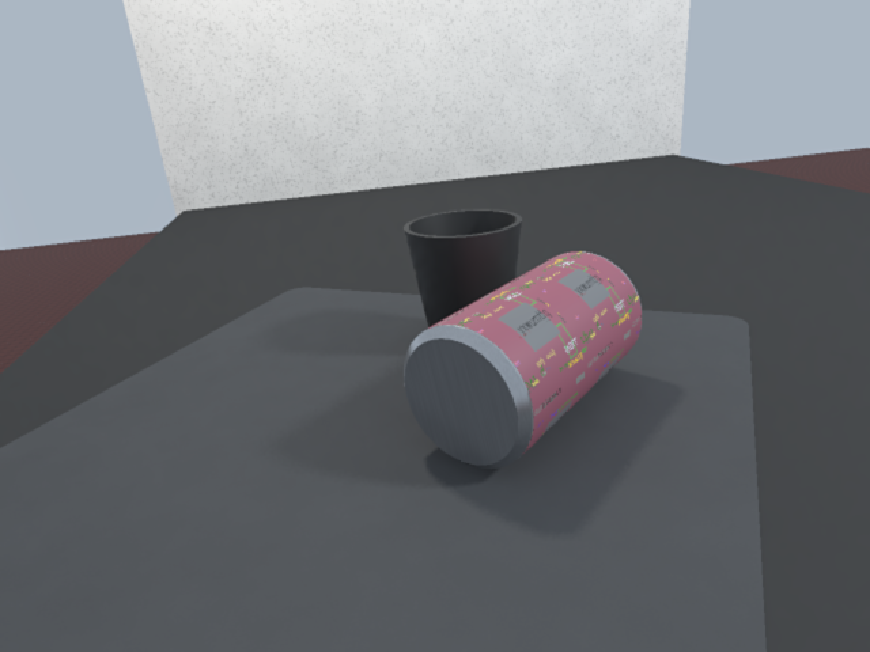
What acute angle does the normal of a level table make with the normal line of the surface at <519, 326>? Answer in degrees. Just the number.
30
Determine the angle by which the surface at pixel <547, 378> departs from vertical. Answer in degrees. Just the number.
18
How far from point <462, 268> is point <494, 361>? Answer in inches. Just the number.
4.6
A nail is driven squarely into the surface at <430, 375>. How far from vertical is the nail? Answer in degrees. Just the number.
90
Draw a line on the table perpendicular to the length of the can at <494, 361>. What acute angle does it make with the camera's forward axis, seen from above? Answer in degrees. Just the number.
52
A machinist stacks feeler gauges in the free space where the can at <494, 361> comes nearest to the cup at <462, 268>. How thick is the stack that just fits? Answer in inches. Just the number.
0.5
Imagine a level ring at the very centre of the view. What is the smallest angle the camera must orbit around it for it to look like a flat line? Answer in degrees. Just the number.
22
